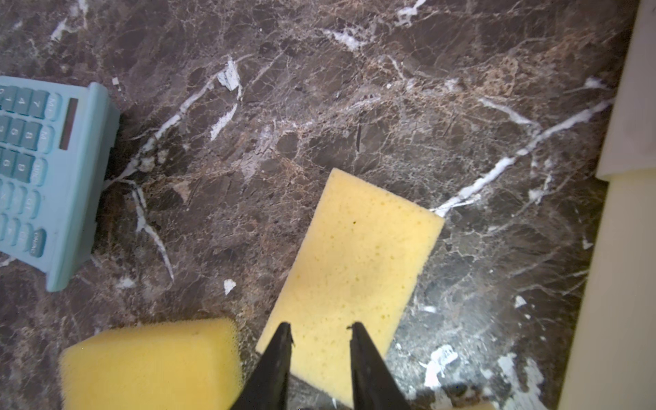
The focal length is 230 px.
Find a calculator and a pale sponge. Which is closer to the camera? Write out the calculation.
Calculator: at (58, 120), depth ≈ 15.7 cm
Pale sponge: at (372, 234), depth ≈ 12.9 cm
Comparison: 12.9 < 15.7
Answer: pale sponge
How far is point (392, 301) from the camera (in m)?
0.13
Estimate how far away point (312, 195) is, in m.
0.16
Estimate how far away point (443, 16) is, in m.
0.15
